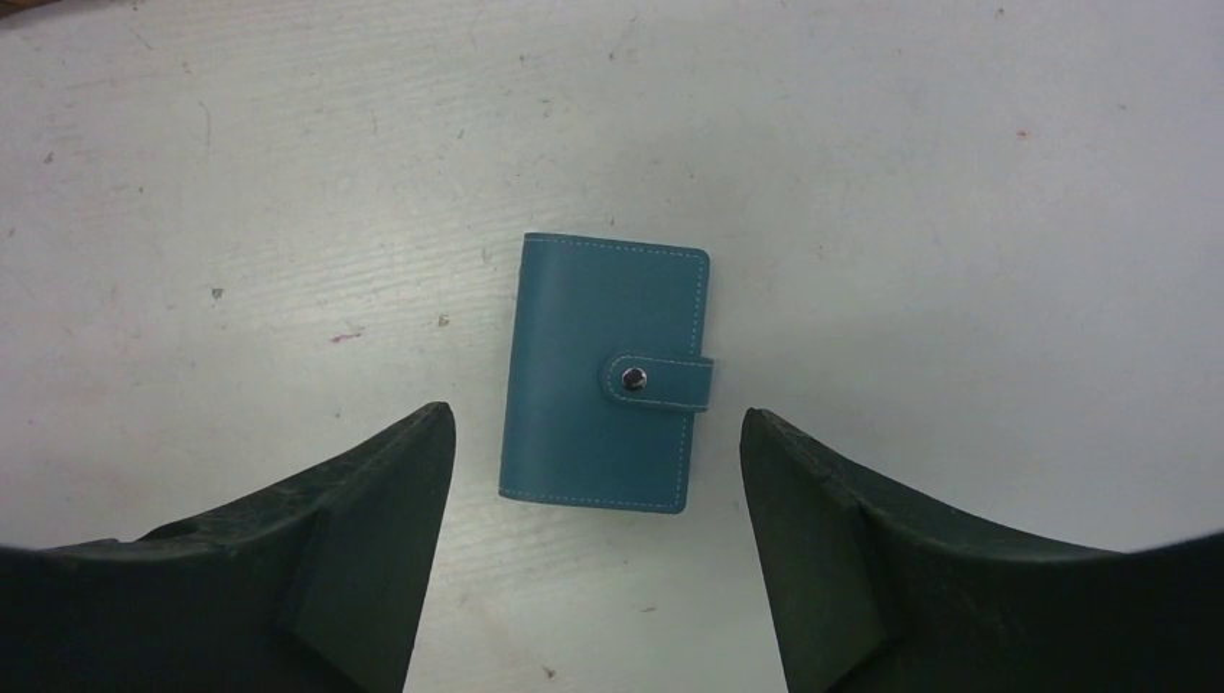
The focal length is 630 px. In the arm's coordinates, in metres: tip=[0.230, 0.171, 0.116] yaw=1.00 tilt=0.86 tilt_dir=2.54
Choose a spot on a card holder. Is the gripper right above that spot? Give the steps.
Card holder: pixel (609, 368)
Spot straight below the gripper: (589, 388)
Error right in the picture ≈ 0.007 m
Error up in the picture ≈ 0.007 m
Picture right, in the arm's axes = (cos(yaw), sin(yaw)) = (cos(1.00), sin(1.00)) = (0.540, 0.841)
Picture up, in the arm's axes = (-sin(yaw), cos(yaw)) = (-0.841, 0.540)
Move = error right × picture right + error up × picture up = 0.007 × (0.540, 0.841) + 0.007 × (-0.841, 0.540) = (-0.002, 0.010) m
Target = tip + move = (0.230, 0.171) + (-0.002, 0.010) = (0.228, 0.181) m
Distance to move = √((-0.002)² + 0.010²) = 0.010 m
Lined up (within 0.02 m)? 0.010 < 0.02, so yes
